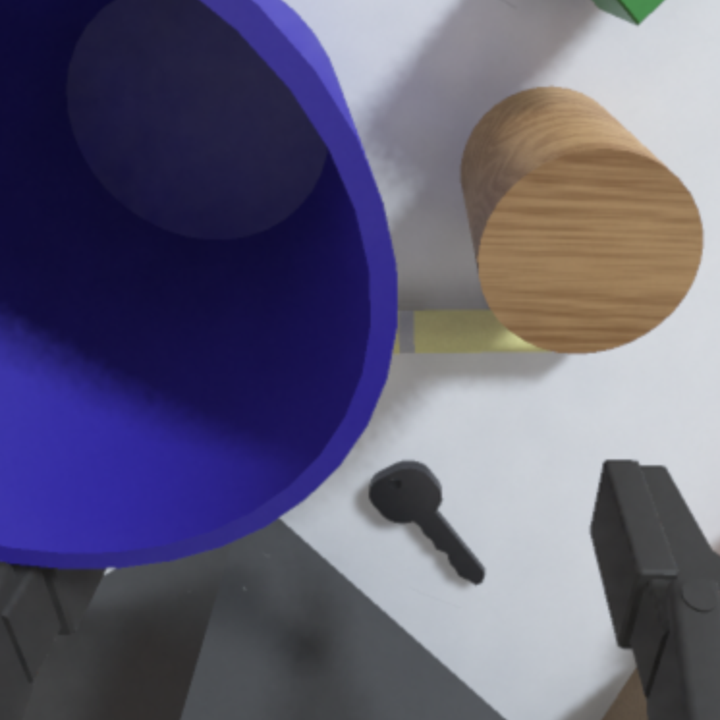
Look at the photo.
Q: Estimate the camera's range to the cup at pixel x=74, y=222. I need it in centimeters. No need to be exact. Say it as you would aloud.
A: fourteen centimetres
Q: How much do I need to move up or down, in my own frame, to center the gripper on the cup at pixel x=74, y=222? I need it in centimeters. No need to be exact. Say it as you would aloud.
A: up: four centimetres
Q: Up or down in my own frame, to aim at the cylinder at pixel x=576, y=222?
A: up
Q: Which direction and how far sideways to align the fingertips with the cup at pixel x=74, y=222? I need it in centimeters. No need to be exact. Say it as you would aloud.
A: left: six centimetres
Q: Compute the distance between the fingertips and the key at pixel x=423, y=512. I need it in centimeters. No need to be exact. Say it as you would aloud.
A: eight centimetres
